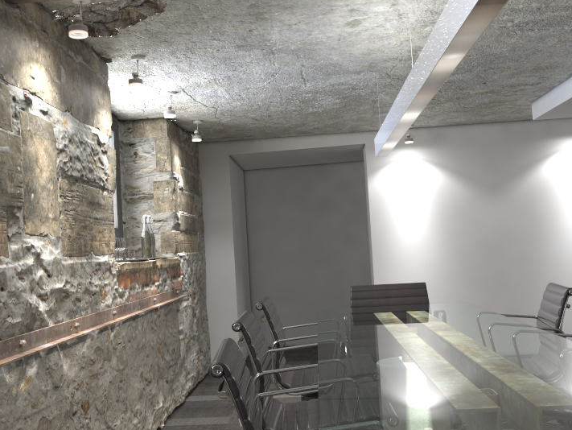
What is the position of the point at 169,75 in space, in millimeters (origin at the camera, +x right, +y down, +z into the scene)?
(-687, -822, 4174)

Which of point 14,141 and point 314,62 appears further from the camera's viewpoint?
point 314,62

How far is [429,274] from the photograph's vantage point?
665cm

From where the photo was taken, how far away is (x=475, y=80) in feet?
16.0

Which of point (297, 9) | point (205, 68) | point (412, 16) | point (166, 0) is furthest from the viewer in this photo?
point (205, 68)

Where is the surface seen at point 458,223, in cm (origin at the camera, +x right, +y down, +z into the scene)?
(159, 8, 666)

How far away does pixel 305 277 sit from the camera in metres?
8.06

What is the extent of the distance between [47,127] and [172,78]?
4.90ft

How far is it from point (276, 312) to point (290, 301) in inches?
164

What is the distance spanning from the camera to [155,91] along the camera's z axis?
4555 mm

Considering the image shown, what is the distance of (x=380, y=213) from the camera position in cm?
670

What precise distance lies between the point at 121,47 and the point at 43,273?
4.47 ft

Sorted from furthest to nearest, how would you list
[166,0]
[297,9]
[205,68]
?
1. [205,68]
2. [297,9]
3. [166,0]

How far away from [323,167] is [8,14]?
18.8 ft

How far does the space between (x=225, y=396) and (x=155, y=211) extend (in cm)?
382

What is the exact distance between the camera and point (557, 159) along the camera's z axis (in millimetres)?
6647

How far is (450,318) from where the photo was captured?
3.52m

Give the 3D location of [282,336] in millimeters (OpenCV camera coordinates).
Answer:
(-18, 639, 3770)

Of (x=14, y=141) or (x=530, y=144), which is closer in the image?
(x=14, y=141)

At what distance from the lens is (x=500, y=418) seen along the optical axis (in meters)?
1.54

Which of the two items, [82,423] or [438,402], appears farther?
[82,423]

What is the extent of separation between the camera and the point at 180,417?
478cm

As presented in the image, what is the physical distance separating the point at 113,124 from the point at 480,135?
134 inches
